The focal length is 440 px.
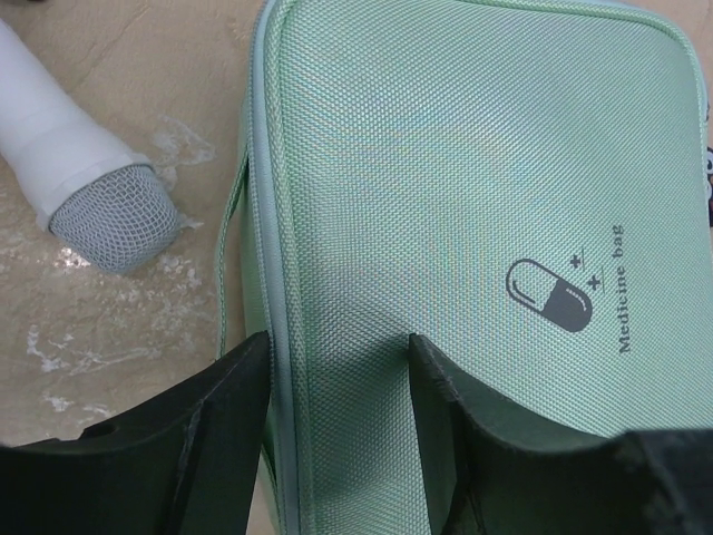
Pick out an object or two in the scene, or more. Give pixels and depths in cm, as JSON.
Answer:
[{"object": "white-and-grey microphone", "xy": [78, 167], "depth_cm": 16.0}]

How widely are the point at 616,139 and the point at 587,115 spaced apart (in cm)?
1.7

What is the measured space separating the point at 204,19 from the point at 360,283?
0.178 metres

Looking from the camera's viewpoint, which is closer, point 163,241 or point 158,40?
point 163,241

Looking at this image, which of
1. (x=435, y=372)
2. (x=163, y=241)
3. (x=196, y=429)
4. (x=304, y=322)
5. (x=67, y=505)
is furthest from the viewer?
(x=163, y=241)

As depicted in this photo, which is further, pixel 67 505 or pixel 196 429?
pixel 196 429

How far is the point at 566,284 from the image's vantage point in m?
0.166

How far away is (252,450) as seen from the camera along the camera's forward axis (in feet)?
0.378

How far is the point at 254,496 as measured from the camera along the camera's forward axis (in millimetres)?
219

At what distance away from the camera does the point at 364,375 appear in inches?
5.51

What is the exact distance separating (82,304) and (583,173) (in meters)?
0.225

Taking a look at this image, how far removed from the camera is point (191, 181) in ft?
0.712

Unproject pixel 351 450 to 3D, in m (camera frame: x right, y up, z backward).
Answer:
(-0.004, -0.057, -0.138)

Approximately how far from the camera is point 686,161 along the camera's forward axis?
19.7 centimetres

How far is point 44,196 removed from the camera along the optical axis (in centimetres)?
15.8

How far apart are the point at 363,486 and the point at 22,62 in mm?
202

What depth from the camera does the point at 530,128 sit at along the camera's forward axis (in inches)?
6.60

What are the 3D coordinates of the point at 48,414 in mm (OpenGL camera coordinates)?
(-140, -64, -191)
